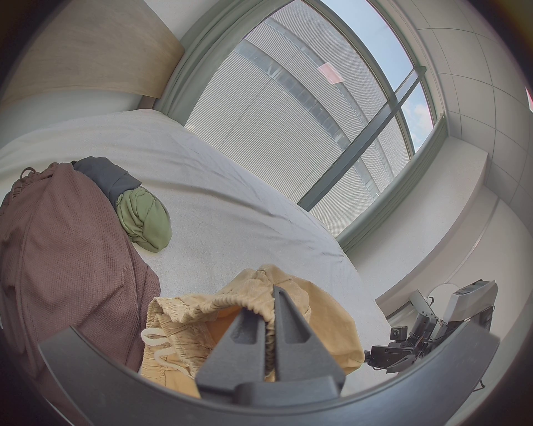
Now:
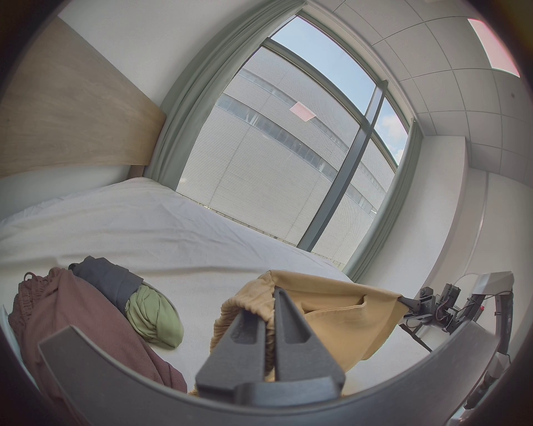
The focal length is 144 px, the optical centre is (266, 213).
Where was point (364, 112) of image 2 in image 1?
[394, 89]
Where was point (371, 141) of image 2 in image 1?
[394, 119]
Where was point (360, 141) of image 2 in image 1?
[382, 116]
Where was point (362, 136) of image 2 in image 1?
[386, 112]
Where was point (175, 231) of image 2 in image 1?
[179, 157]
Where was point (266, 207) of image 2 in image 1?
[273, 159]
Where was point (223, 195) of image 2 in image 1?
[232, 138]
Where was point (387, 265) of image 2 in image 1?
[377, 247]
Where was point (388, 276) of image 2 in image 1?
[375, 257]
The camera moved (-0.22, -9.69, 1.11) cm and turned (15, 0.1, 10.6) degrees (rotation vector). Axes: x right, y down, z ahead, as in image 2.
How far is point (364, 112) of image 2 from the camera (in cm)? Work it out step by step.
Same point in image 1: (394, 89)
Lens distortion: too large to triangulate
Depth by eye ≈ 136.0 cm
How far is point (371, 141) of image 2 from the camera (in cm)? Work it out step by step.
Same point in image 1: (394, 119)
Lens distortion: too large to triangulate
Depth by eye ≈ 140.6 cm
